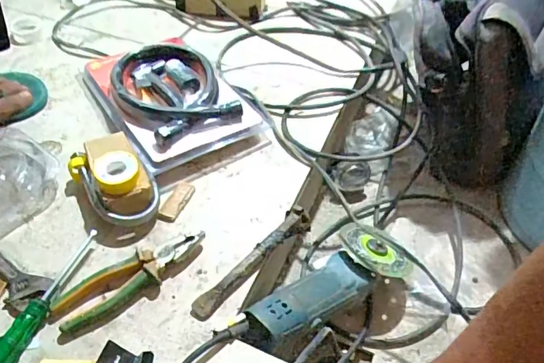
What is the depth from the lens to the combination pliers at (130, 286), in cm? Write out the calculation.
Opposite edges: (71, 334), (204, 231)
Real span across the line of sight ≈ 19.2 cm
Apparent span = √((204 − 71)² + (334 − 231)²) = 168 px
Focal length ≈ 470 px
Depth = focal length × real span ÷ apparent span = 470 × 19.2 ÷ 168 = 53.7 cm
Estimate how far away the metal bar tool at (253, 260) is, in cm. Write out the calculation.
Opposite edges: (195, 318), (306, 213)
Real span across the line of sight ≈ 17.7 cm
Apparent span = √((306 − 195)² + (318 − 213)²) = 153 px
Depth = focal length × real span ÷ apparent span = 470 × 17.7 ÷ 153 = 54.4 cm
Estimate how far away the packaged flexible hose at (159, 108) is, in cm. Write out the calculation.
Opposite edges: (86, 66), (262, 128)
Real span across the line of sight ≈ 27.8 cm
Apparent span = √((262 − 86)² + (128 − 66)²) = 187 px
Depth = focal length × real span ÷ apparent span = 470 × 27.8 ÷ 187 = 69.9 cm
